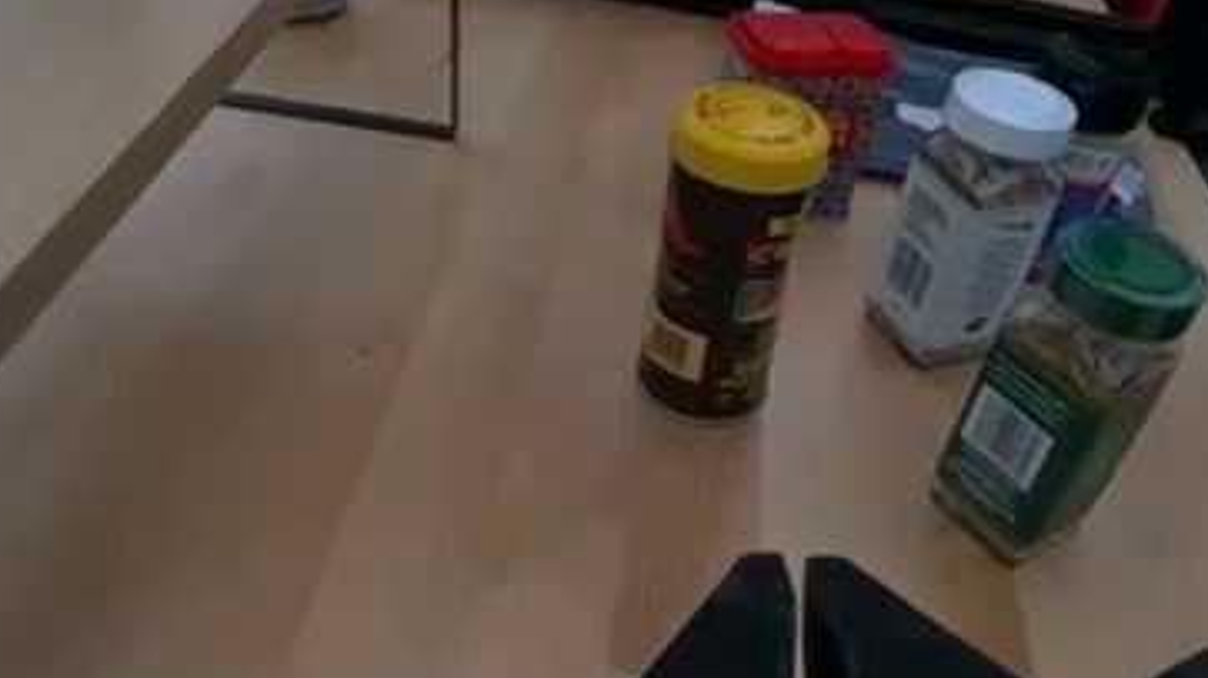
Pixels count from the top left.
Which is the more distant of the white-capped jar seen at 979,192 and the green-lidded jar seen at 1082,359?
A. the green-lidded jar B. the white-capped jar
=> B.
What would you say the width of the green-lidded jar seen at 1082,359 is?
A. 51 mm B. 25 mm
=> A.
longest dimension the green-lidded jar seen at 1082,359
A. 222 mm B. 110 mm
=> B.
